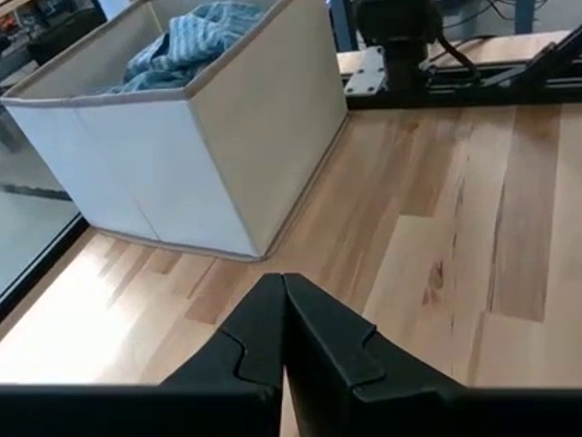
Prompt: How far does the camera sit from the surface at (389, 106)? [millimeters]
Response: About 652 mm.

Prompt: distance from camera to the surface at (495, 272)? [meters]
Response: It's roughly 0.411 m from the lens.

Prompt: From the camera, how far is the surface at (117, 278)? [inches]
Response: Roughly 20.9 in.

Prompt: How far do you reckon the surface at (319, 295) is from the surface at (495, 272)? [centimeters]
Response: It's about 36.1 cm.

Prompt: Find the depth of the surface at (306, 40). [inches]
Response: Somewhere near 21.0 in.

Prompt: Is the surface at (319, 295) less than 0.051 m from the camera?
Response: nope

